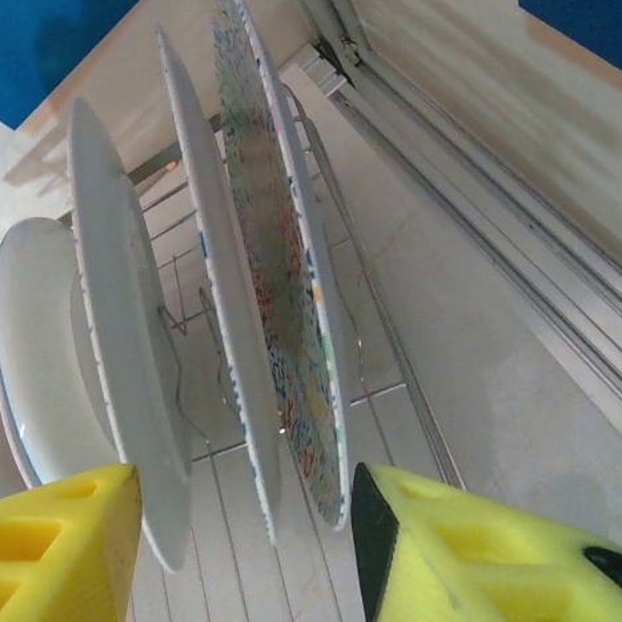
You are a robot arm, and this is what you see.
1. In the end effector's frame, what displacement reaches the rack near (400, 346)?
Right: 101 millimeters; down: 109 millimeters; forward: 227 millimeters
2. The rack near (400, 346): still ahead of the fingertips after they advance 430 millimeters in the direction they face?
No
